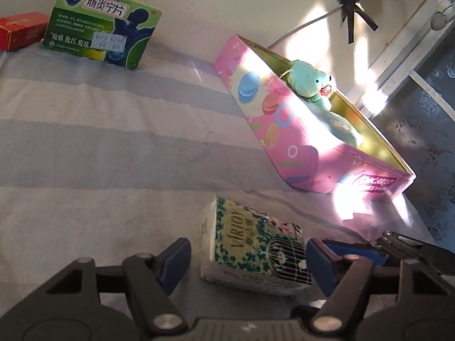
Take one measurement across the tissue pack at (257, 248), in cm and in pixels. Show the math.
Real span ~ 5.2 cm
Edges: (248, 290), (265, 214)
Span in the image = sqrt((265 - 248)**2 + (290 - 214)**2) = 78 px
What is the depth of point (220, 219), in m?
0.160
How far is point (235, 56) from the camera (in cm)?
39.8
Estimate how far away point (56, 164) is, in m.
0.146
